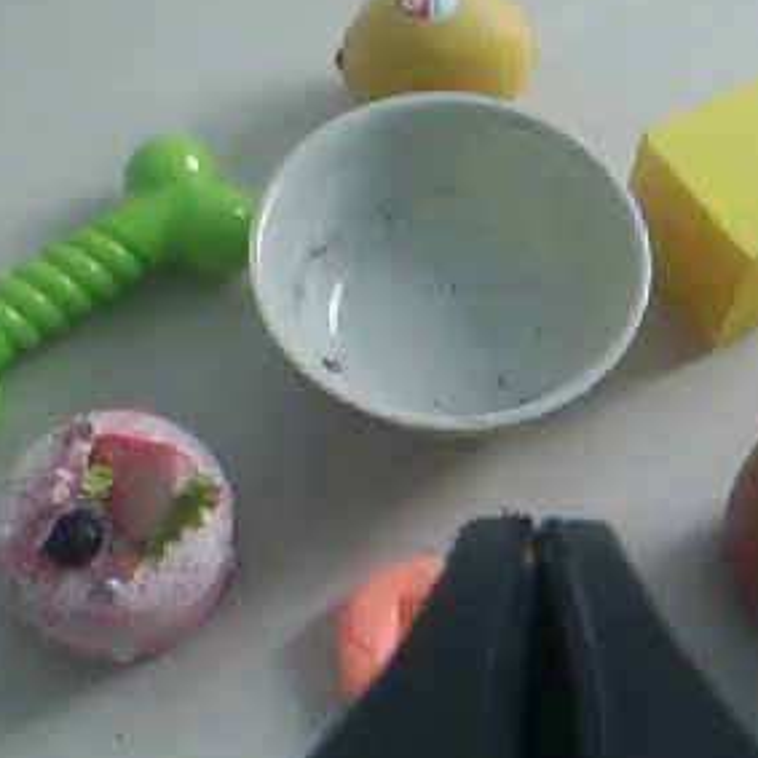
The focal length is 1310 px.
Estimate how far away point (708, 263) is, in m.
0.451
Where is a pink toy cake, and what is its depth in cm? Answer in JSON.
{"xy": [116, 555], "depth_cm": 36.8}
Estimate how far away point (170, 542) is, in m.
0.374
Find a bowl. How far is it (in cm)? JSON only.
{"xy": [448, 258], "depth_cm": 47.4}
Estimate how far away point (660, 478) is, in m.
0.446
